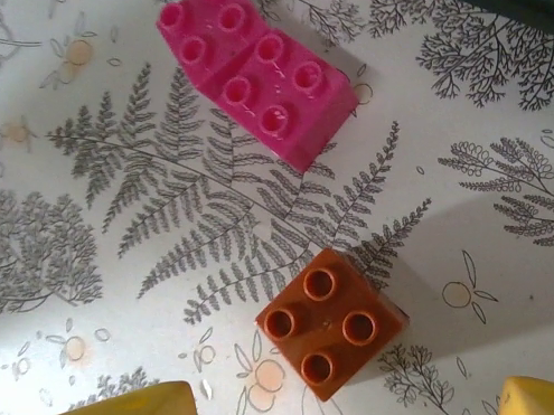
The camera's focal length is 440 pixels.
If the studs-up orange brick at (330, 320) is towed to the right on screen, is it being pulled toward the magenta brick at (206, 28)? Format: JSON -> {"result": "no"}
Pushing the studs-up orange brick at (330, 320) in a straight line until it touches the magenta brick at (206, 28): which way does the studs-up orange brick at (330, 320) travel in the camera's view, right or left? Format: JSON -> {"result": "left"}
